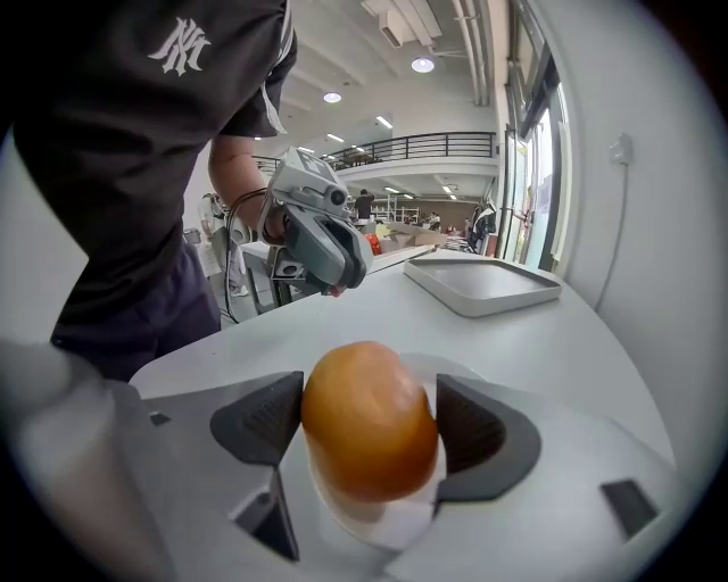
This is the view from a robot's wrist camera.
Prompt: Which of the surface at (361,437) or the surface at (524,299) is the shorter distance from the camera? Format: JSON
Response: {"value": "surface at (361,437)"}

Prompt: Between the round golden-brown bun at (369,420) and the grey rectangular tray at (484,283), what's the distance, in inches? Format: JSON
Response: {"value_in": 17.2}

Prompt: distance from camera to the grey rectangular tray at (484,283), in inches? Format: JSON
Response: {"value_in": 15.1}

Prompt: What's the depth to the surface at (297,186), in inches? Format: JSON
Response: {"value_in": 6.0}

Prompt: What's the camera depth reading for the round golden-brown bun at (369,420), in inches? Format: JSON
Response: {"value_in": 2.8}

